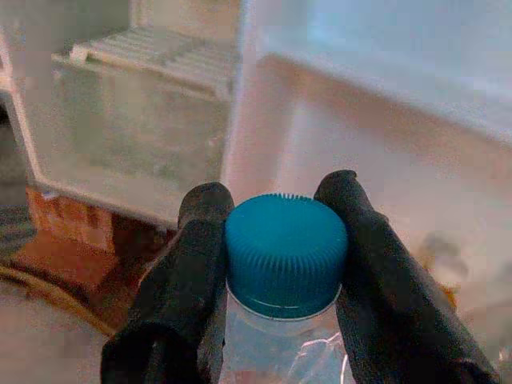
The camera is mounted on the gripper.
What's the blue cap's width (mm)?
26 millimetres
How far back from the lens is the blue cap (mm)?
72 millimetres
